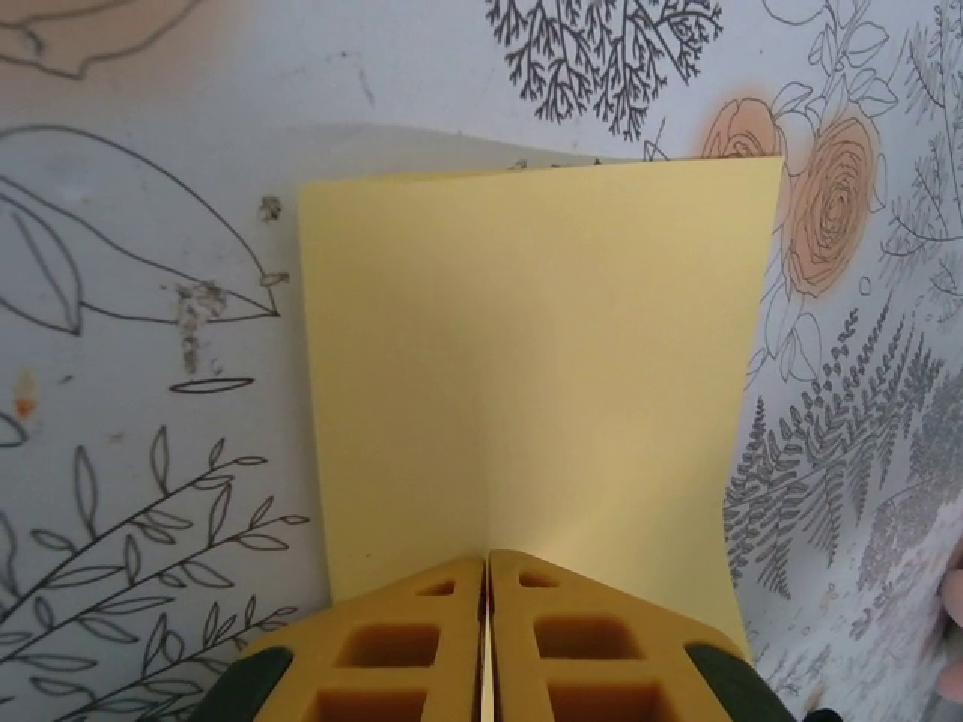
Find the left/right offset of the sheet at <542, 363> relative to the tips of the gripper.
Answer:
0.8 cm right
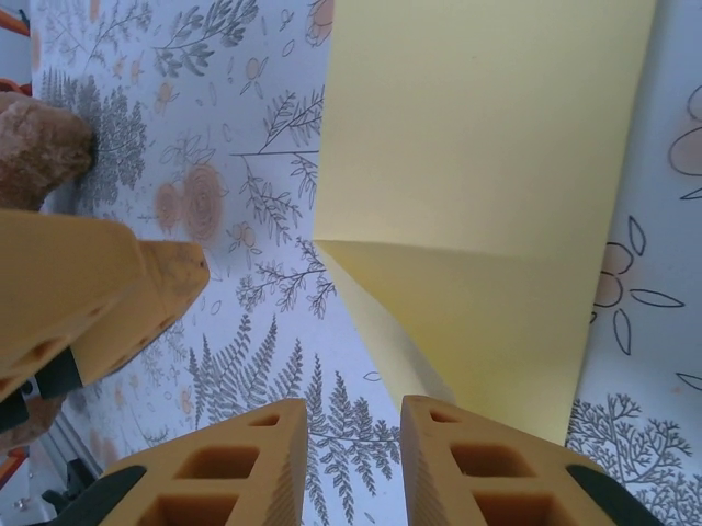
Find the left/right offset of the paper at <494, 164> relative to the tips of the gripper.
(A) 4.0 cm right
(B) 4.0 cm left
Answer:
(A) 4.0 cm right
